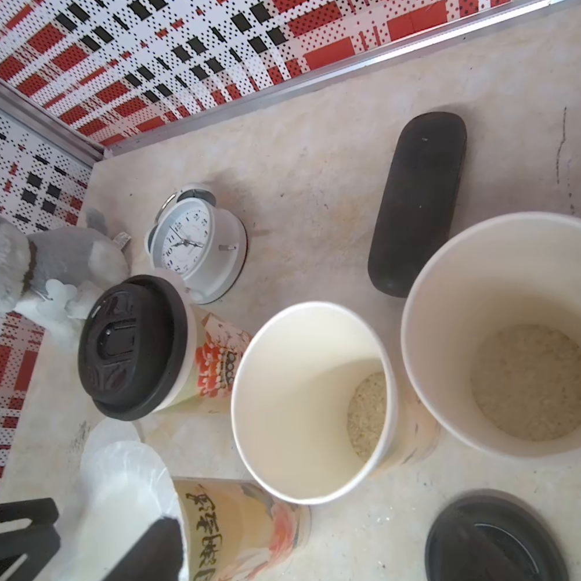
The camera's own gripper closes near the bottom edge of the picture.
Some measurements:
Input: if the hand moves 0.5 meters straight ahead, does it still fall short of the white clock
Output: No
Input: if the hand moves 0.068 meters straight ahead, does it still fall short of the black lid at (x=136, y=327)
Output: Yes
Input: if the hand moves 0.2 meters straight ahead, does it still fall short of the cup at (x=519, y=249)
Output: No
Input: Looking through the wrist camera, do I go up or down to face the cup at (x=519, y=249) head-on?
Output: up
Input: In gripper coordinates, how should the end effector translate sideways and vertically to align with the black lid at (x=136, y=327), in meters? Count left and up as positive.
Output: 0.110, -0.024
